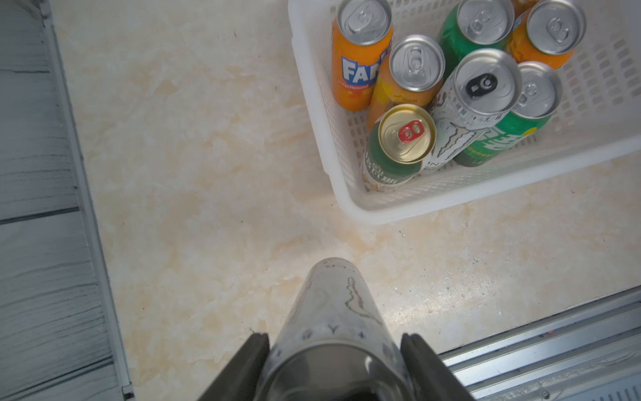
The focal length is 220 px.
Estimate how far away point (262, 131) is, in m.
0.34
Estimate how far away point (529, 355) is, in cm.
30.0
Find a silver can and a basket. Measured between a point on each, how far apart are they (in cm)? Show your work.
Silver can: pixel (479, 94), depth ≈ 18.1 cm
Basket: pixel (591, 132), depth ≈ 26.5 cm
Difference in the image plane ≈ 19.0 cm
Depth difference = 26.5 - 18.1 = 8.4 cm
Straight-line distance = √(difference in the image plane² + depth difference²) = √(19.0² + 8.4²) = 20.8 cm
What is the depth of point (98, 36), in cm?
36.0
